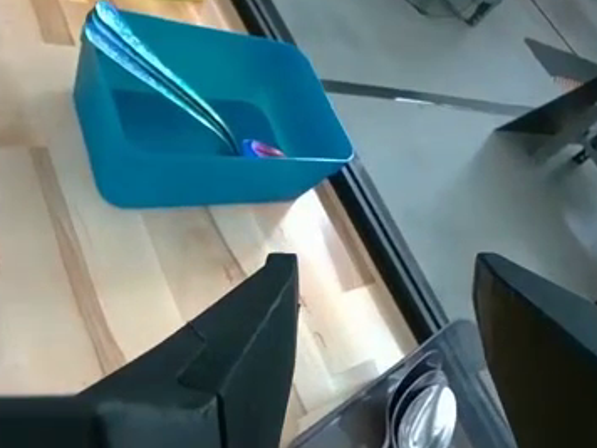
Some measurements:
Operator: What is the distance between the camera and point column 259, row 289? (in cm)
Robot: 8.9 centimeters.
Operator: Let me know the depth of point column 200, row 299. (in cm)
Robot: 36.6 centimeters.
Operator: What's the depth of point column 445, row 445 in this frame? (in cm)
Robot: 38.3 centimeters.
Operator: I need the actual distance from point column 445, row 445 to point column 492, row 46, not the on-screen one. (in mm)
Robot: 3597 millimeters.
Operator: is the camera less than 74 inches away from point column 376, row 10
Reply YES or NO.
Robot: NO.
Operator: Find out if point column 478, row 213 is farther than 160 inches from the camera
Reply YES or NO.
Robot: NO.
